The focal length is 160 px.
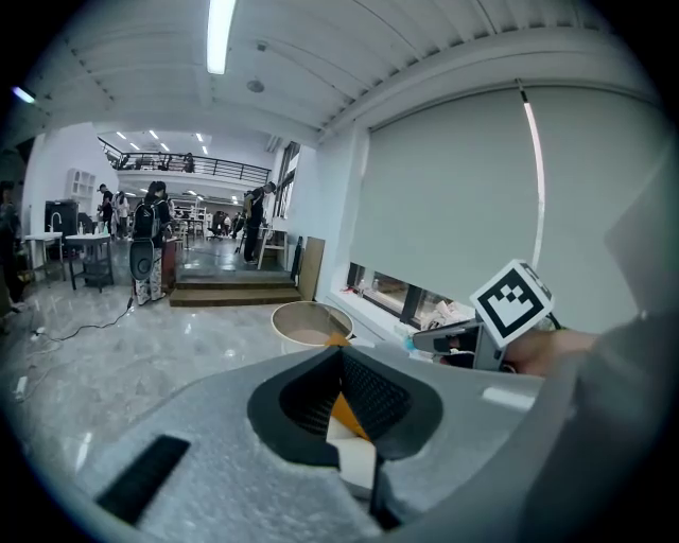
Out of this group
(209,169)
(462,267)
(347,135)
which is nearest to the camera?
(462,267)

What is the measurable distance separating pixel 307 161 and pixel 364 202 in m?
1.95

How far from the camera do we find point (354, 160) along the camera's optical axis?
1733 millimetres

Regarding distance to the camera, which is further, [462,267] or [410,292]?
[410,292]

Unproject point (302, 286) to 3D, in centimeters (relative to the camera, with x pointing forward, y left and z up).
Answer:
(256.6, 58.3, -30.4)

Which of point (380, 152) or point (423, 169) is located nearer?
point (423, 169)

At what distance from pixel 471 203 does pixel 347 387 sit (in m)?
1.34

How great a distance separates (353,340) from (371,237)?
112.8 cm

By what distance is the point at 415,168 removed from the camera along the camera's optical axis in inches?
49.41

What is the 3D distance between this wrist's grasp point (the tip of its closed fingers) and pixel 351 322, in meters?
1.14

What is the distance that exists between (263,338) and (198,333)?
0.66m

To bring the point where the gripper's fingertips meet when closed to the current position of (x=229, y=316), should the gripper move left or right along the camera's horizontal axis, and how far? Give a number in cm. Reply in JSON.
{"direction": "left", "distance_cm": 127.5}

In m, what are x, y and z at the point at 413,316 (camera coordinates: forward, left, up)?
(1.411, -0.710, -0.461)

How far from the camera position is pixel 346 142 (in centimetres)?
179.9

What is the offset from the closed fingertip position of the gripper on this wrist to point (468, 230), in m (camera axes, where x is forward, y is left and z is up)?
(0.816, -0.899, 0.317)

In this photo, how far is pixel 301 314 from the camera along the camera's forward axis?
1397mm

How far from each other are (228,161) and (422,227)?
607.1cm

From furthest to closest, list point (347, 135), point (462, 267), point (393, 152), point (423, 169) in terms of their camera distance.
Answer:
point (347, 135) > point (393, 152) > point (423, 169) > point (462, 267)

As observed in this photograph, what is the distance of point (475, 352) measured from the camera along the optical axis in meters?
0.14

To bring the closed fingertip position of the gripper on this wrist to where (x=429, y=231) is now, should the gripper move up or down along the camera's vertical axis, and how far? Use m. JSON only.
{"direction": "up", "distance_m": 0.350}

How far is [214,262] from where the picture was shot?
2.62m

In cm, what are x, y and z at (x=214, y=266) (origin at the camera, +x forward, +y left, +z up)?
(243.5, 219.7, 2.8)

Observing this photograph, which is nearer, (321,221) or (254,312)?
(254,312)

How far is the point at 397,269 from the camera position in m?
1.43

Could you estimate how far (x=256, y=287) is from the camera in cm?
227.7

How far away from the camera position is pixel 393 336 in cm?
118.9

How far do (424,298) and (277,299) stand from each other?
1.88m
